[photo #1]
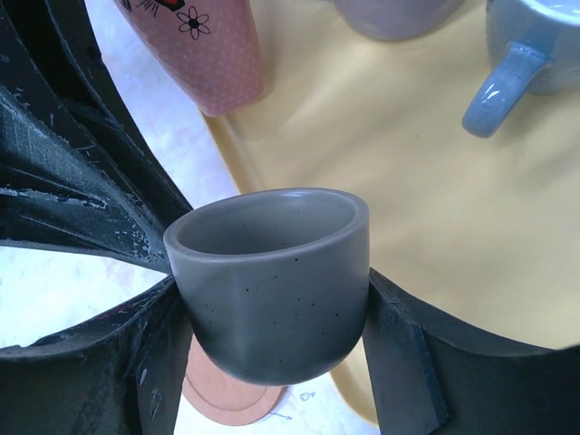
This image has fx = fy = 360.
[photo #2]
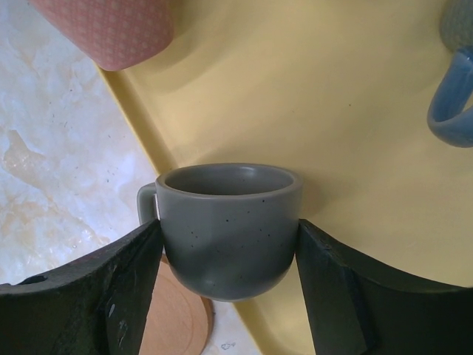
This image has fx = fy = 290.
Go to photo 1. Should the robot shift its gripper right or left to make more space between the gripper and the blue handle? left
